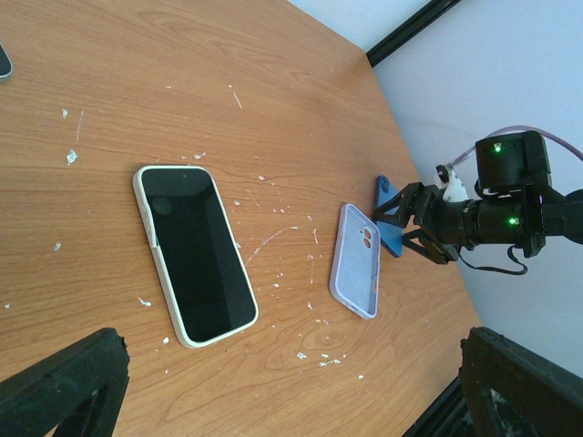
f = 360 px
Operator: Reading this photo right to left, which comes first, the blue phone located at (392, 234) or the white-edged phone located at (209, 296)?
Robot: The blue phone
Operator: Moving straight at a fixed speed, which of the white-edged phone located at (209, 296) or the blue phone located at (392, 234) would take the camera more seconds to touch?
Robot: The blue phone
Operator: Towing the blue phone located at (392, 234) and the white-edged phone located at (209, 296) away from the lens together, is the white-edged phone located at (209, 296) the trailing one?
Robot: Yes
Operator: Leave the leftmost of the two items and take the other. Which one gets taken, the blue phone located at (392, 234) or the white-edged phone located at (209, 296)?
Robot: The blue phone
